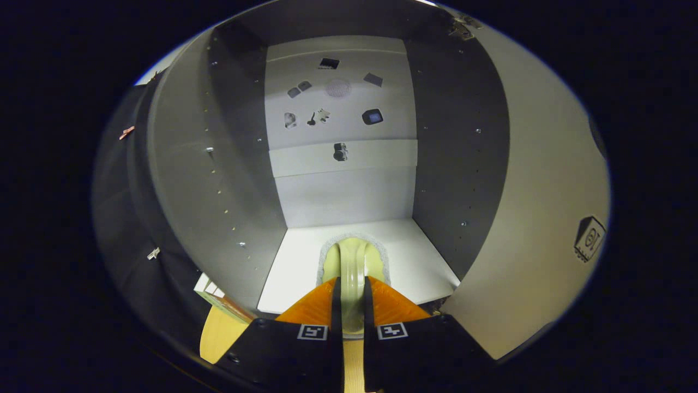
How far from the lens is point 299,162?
38.4cm

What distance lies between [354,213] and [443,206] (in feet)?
0.728

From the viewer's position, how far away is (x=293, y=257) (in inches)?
13.71

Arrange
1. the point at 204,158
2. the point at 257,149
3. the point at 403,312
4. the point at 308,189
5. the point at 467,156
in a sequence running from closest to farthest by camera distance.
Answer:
1. the point at 403,312
2. the point at 204,158
3. the point at 467,156
4. the point at 257,149
5. the point at 308,189

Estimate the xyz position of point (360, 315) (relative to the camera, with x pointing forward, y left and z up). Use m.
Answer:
(0.112, -0.005, -0.098)

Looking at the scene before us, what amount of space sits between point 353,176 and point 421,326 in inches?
14.91

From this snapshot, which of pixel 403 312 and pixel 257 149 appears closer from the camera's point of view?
pixel 403 312

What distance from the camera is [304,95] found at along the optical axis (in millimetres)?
319

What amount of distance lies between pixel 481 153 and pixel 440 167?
0.393 ft

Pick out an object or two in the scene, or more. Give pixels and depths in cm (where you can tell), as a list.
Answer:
- open cabinet (349, 180): 41.5 cm
- light wooden tabletop (218, 333)
- small box (215, 292)
- white bottom shelf (420, 262): 31.7 cm

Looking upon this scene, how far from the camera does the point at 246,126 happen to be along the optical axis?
0.251 meters

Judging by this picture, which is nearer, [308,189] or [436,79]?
[436,79]

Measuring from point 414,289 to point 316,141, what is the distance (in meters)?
0.390

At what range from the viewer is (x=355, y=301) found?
0.119 meters

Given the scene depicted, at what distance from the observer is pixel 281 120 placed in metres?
0.338

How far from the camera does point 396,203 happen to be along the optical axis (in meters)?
0.456

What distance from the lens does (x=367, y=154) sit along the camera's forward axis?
0.390 m

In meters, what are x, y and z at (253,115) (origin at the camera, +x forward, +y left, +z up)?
(0.273, 0.198, 0.200)
